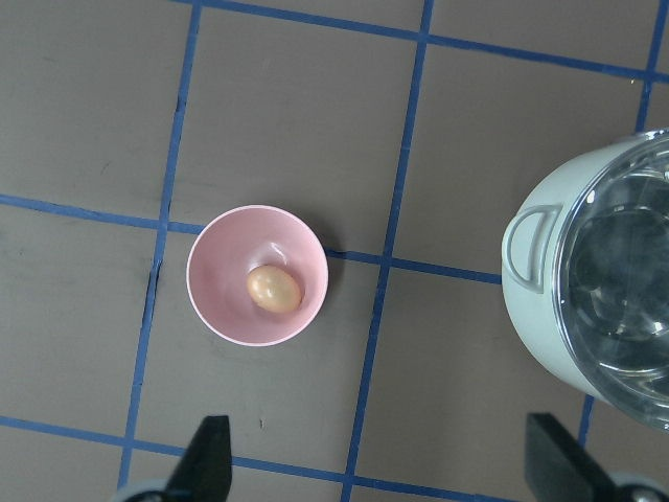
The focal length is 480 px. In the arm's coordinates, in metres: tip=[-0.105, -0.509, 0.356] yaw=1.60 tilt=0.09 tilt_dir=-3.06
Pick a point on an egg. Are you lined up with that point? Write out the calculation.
Egg: at (276, 289)
Where the gripper would land: (351, 302)
Offset right in the image ≈ -0.075 m
Offset up in the image ≈ 0.018 m
Image right, in the arm's axes = (cos(yaw), sin(yaw)) = (cos(1.60), sin(1.60)) = (-0.029, 1.000)
Image up, in the arm's axes = (-sin(yaw), cos(yaw)) = (-1.000, -0.029)
Move = offset right × image right + offset up × image up = -0.075 × (-0.029, 1.000) + 0.018 × (-1.000, -0.029) = (-0.016, -0.076) m
New position = tip + move = (-0.105, -0.509) + (-0.016, -0.076) = (-0.121, -0.585) m
Distance to move = √((-0.016)² + (-0.076)²) = 0.078 m
Lined up (within 0.02 m)? 0.078 ≥ 0.02, so no
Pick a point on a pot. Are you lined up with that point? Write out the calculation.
Pot: at (532, 303)
Where the gripper would land: (351, 302)
Offset right in the image ≈ 0.156 m
Offset up in the image ≈ 0.008 m
Image right, in the arm's axes = (cos(yaw), sin(yaw)) = (cos(1.60), sin(1.60)) = (-0.029, 1.000)
Image up, in the arm's axes = (-sin(yaw), cos(yaw)) = (-1.000, -0.029)
Move = offset right × image right + offset up × image up = 0.156 × (-0.029, 1.000) + 0.008 × (-1.000, -0.029) = (-0.013, 0.156) m
New position = tip + move = (-0.105, -0.509) + (-0.013, 0.156) = (-0.118, -0.353) m
Distance to move = √((-0.013)² + 0.156²) = 0.157 m
Lined up (within 0.02 m)? 0.157 ≥ 0.02, so no
